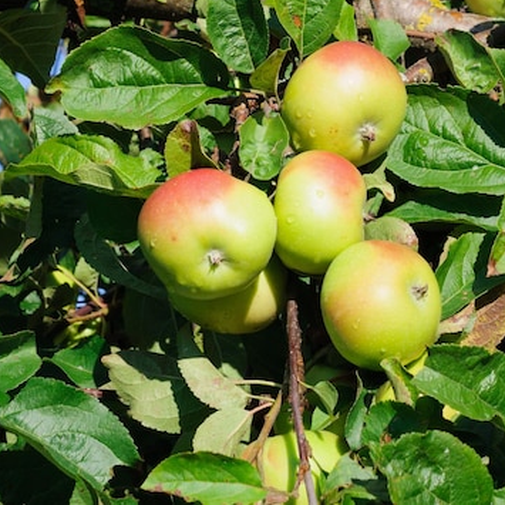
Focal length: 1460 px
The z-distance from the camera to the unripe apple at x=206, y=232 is 679 millimetres.
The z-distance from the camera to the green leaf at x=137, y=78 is 801 millimetres.
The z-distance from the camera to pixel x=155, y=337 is 817 millimetres.
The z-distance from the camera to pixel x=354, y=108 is 733 millimetres.
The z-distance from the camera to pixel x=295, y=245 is 711 millimetres.
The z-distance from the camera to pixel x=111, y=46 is 799 millimetres.
